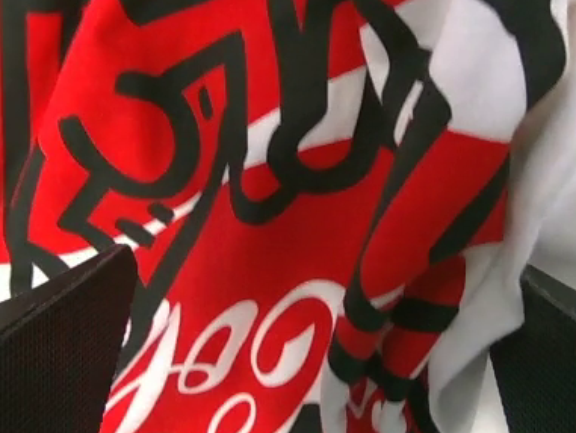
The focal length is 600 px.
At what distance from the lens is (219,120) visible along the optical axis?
0.164 metres

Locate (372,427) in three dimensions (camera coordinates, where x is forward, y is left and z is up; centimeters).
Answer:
(17.3, -2.4, -6.0)

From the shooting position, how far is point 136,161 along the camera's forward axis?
0.175 metres

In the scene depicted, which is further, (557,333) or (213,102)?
(213,102)

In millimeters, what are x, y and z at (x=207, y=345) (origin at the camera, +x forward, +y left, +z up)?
(186, 24, -39)

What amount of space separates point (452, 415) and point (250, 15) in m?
0.121

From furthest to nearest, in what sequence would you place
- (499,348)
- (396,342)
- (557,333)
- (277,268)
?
(277,268) > (396,342) > (499,348) > (557,333)

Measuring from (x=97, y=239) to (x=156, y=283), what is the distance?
0.077 ft

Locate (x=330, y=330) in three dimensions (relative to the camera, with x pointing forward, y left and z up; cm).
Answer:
(17.3, -1.2, -3.3)

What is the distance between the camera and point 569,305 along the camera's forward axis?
0.325ft

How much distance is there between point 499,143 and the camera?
114 millimetres

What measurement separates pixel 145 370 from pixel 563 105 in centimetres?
14.7

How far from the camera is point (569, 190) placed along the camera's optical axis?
0.135 metres

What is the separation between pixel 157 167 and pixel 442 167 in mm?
91

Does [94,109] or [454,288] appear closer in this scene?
[454,288]

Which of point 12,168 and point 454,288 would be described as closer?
point 454,288

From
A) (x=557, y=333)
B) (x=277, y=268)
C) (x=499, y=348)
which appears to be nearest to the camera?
(x=557, y=333)

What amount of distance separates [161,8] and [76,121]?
0.040 metres

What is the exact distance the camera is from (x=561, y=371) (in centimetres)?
9.6

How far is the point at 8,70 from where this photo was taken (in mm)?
174

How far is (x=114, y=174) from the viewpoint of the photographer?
178 millimetres

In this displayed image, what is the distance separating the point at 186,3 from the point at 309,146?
0.051m

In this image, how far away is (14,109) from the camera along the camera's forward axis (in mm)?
180
